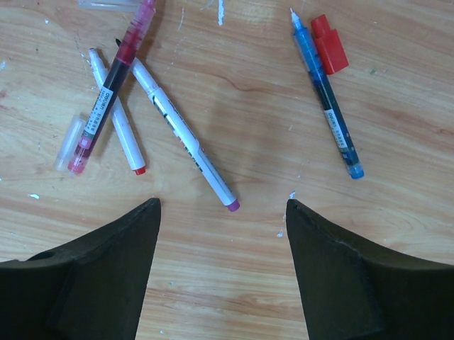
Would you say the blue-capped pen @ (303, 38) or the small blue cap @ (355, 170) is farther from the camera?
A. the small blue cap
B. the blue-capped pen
A
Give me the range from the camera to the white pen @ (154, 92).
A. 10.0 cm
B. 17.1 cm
B
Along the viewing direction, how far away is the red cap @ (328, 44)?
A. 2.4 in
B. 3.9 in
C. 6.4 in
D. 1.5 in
C
